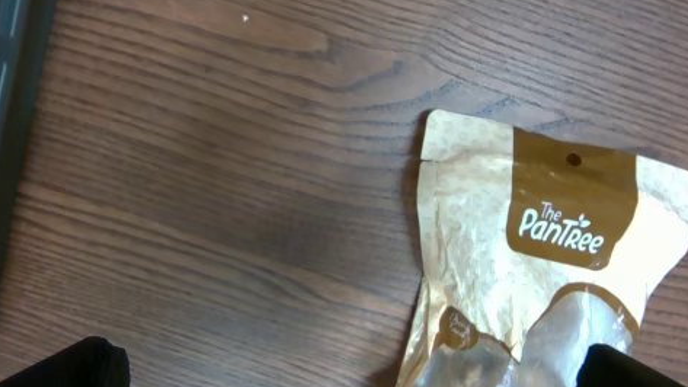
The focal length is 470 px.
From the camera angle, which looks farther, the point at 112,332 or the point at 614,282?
the point at 112,332

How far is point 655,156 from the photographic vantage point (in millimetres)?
251

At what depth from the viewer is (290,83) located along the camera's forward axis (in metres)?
0.248

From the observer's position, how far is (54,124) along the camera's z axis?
9.92 inches

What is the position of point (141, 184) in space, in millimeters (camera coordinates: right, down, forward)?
(-109, -5, 256)

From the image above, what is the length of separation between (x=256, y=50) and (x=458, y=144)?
11.4cm

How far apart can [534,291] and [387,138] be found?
0.346ft

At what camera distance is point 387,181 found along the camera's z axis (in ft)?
0.835

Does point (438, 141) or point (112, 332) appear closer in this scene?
point (438, 141)

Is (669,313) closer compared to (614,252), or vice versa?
(614,252)

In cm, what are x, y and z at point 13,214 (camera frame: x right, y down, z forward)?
(-18.2, 1.2, 25.9)

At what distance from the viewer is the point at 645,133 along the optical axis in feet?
0.819

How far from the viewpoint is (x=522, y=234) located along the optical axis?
0.731 feet

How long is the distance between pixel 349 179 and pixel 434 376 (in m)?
0.110

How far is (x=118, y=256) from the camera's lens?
0.262 meters

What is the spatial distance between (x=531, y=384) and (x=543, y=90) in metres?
0.150

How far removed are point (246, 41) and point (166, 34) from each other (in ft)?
0.137

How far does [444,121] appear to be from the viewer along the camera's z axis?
9.29 inches

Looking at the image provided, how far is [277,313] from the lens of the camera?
0.266 m

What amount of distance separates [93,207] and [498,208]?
0.212 metres

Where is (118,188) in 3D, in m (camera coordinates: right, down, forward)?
(-0.122, -0.003, 0.257)
